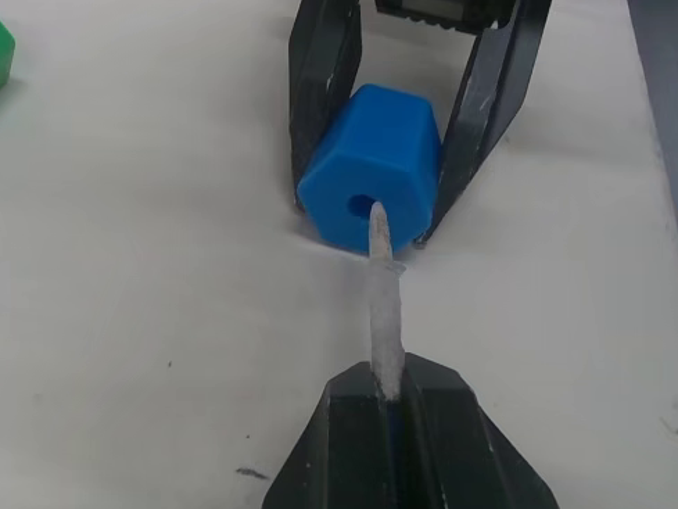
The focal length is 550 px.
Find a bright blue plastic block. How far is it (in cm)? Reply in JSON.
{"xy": [380, 150], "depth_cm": 12.0}
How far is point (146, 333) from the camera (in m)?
0.120
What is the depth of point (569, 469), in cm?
11.4
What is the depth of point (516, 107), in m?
0.132
